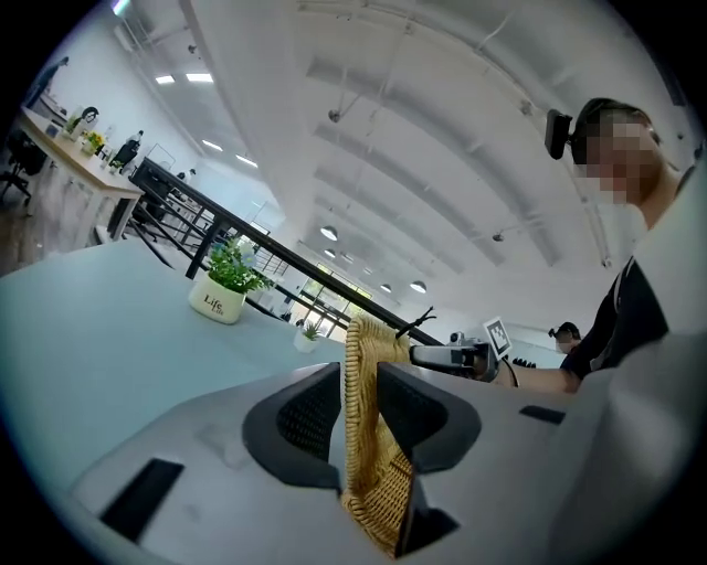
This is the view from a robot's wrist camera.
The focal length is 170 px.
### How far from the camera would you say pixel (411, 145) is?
Approximately 2.52 m.

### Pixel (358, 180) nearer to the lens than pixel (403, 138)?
No.

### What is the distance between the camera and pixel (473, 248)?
Approximately 3.92 m.

